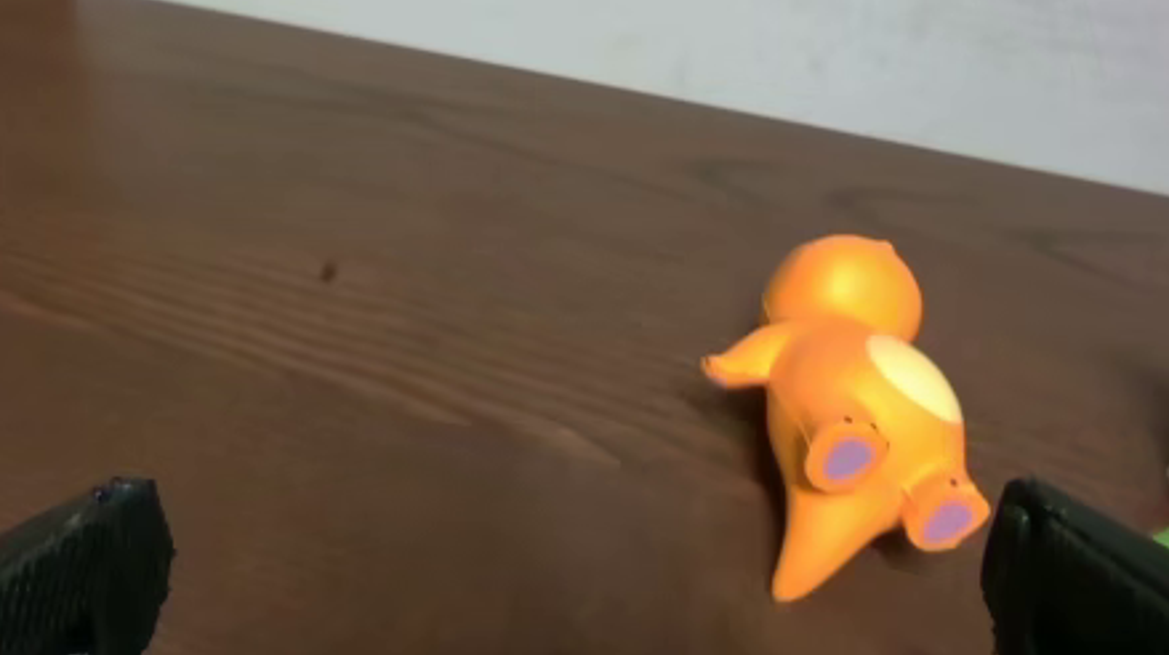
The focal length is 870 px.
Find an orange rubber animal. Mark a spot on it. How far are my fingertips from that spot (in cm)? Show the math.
Where the fingertips would meet: pixel (554, 526), depth ≈ 9.5 cm
Orange rubber animal: pixel (866, 427), depth ≈ 26.0 cm
Forward = object depth - fingertip depth = 26.0 - 9.5 = 16.5 cm
Right of the fingertips ≈ 9.2 cm
Down from the fingertips ≈ 2.9 cm
Straight-line distance = √(forward² + right² + down²) = √(16.5² + 9.2² + 2.9²) = 19.1 cm
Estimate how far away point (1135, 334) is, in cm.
44.0
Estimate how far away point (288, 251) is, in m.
0.423
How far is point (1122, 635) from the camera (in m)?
0.071
